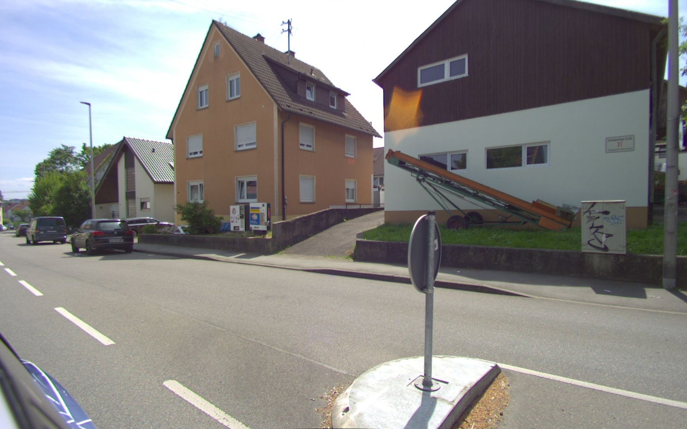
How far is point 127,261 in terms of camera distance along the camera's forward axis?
13474 millimetres

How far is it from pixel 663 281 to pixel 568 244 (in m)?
1.66

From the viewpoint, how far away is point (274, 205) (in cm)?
1802

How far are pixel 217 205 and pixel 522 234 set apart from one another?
1686 centimetres

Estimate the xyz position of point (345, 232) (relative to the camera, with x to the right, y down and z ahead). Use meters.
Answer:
(0.30, 0.78, 14.79)

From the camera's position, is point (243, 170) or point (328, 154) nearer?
point (243, 170)

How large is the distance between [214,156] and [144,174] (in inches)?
485

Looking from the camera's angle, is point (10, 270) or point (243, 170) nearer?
point (10, 270)

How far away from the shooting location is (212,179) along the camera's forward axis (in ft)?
69.7

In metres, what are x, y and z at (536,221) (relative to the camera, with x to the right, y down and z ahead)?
(5.55, 0.21, 9.98)

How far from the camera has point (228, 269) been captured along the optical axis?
10.8m

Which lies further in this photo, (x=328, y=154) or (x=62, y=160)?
(x=62, y=160)

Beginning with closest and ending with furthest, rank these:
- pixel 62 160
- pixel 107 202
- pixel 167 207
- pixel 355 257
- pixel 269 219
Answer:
pixel 355 257
pixel 269 219
pixel 167 207
pixel 107 202
pixel 62 160

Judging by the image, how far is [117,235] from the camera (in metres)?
16.4

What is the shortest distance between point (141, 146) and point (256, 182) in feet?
60.5

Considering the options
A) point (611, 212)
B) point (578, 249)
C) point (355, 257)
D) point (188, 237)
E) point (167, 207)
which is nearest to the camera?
point (611, 212)

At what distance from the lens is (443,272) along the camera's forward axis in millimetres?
8281

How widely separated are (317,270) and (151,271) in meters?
5.06

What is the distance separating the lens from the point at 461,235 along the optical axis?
9.75 m

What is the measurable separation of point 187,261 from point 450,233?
9275 mm

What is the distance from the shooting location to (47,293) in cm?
753

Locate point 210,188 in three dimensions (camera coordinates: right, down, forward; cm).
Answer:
(-766, -144, 2137)

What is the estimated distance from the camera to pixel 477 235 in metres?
9.36
